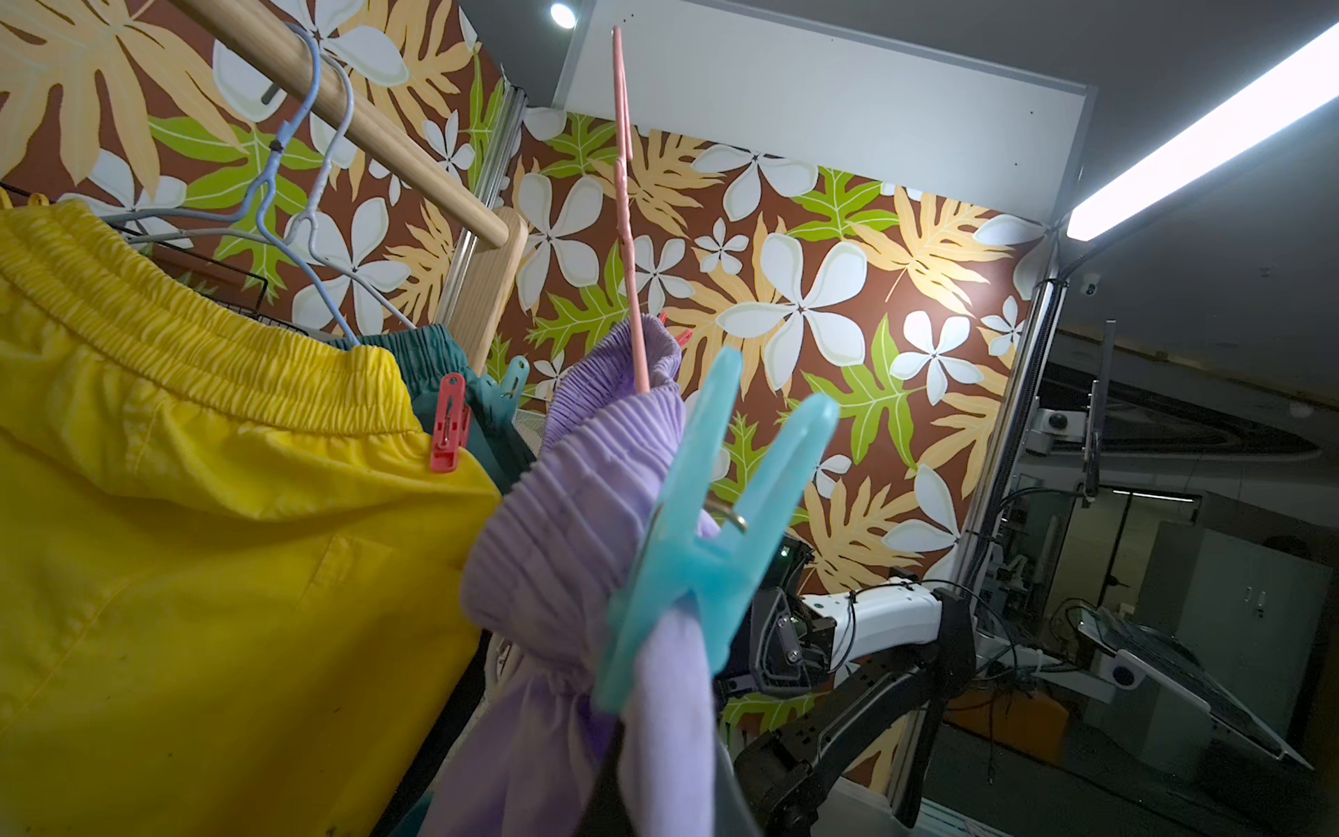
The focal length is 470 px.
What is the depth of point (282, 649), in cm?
21.5
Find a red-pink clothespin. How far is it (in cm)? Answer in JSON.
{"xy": [453, 411], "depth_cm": 25.3}
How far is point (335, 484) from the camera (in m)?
0.225
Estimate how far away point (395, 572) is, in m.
0.226
